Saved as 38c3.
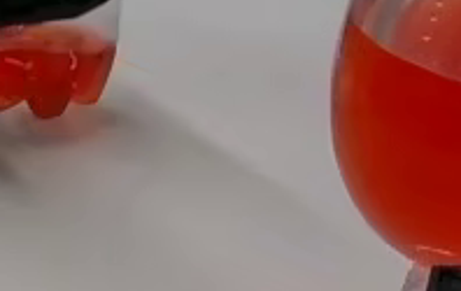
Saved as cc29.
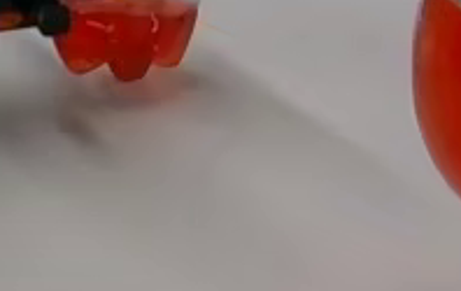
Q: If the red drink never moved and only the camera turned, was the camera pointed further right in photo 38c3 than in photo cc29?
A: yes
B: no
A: A
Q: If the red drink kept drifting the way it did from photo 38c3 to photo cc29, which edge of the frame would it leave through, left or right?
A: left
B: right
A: B
